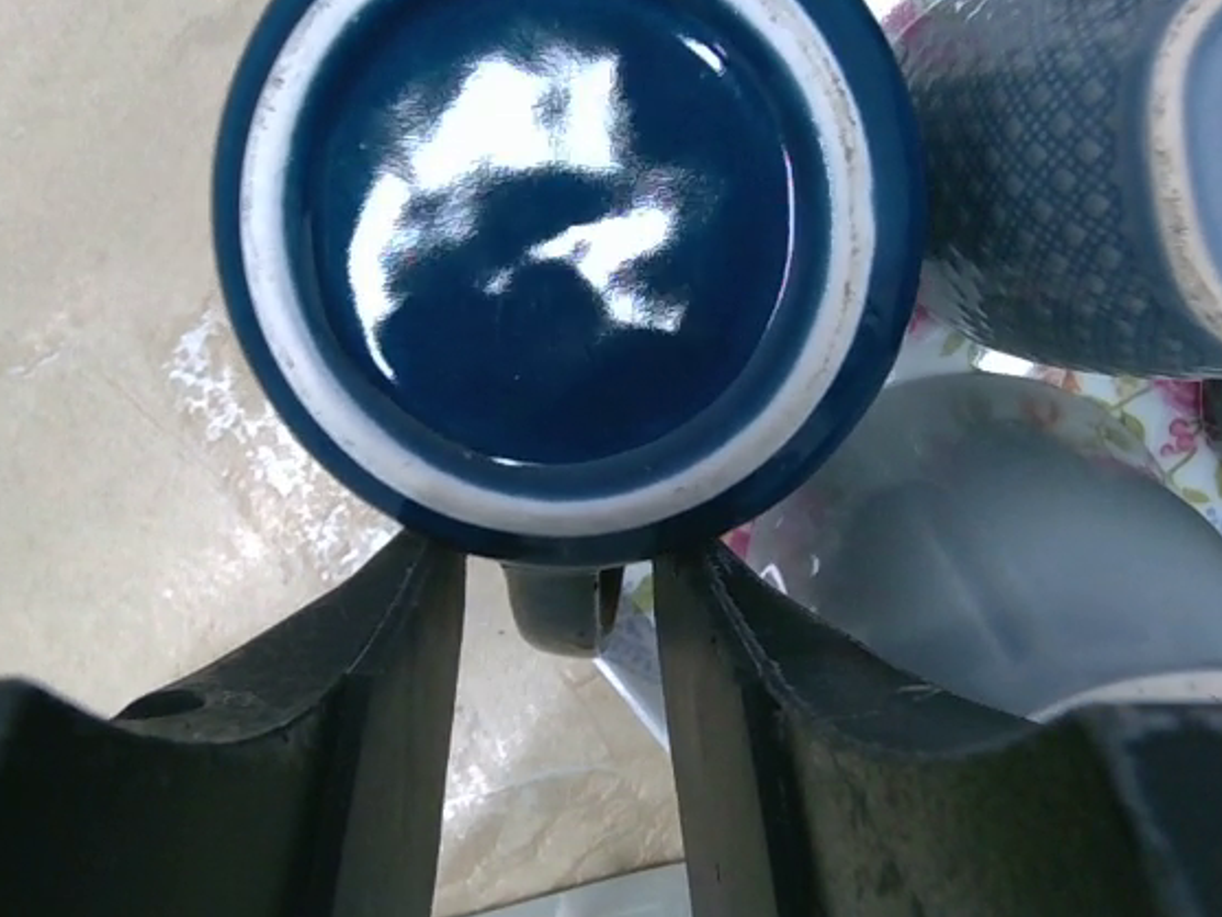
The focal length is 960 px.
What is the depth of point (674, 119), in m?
0.093
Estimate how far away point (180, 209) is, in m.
0.199
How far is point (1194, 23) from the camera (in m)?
0.088
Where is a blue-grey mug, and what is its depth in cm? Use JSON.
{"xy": [571, 156], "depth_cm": 9.5}
